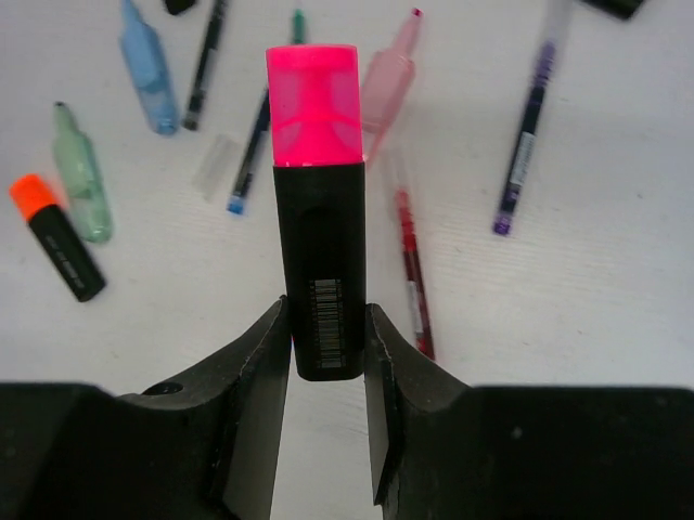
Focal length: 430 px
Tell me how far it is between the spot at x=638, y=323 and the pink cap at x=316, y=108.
21.0 cm
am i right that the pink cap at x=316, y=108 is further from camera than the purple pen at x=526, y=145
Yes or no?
No
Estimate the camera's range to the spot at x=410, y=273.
24.8 cm
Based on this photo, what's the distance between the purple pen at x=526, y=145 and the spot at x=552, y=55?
5.8 cm
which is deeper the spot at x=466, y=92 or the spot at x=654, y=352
The spot at x=466, y=92
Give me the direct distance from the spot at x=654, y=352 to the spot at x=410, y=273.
13.5 cm
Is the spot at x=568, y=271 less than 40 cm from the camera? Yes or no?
Yes
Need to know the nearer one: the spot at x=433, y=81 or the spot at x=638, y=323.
The spot at x=638, y=323
